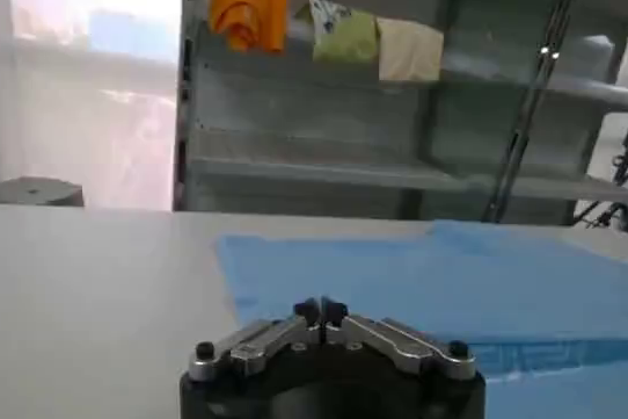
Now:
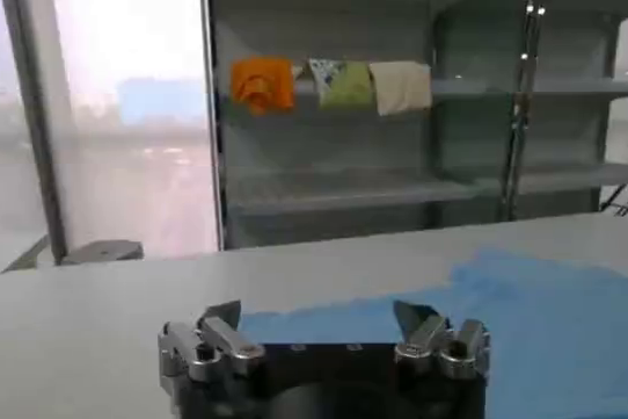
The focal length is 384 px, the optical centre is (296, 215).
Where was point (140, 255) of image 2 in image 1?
[80, 202]
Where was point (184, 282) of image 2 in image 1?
[98, 249]
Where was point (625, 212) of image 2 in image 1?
[592, 230]
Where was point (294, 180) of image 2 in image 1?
[270, 142]
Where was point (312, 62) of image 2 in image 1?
[313, 0]
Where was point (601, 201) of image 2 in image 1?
[575, 215]
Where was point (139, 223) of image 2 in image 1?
[82, 165]
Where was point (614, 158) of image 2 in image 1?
[596, 173]
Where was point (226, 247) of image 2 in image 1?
[180, 206]
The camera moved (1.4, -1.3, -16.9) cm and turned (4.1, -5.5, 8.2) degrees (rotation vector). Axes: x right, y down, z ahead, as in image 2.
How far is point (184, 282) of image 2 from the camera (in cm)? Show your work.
Match in image 1: (98, 249)
Lens distortion: small
Without the rotation = (98, 249) rotated by (-4.1, 5.5, -8.2) degrees = (149, 299)
Shift in x = 149 - 184 = -35 px
Pixels from centre = 149 - 296 = -147 px
Depth = (focal length × move right - pixels from centre × move ahead) / shift = (384 × 1.4 - (-147) × (-16.9)) / (-35) = (537.6 - 2484.3) / (-35) = -1946.7 / (-35) = 55.6 cm
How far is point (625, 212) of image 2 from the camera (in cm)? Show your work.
Match in image 1: (592, 230)
Lens distortion: small
Without the rotation = (592, 230) rotated by (-4.1, 5.5, -8.2) degrees = (657, 211)
Shift in x = 657 - 625 = 32 px
Pixels from centre = 657 - 296 = 361 px
Depth = (focal length × move right - pixels from centre × move ahead) / shift = (384 × 1.4 - 361 × (-16.9)) / 32 = (537.6 - (-6100.9)) / 32 = 6638.5 / 32 = 207.5 cm
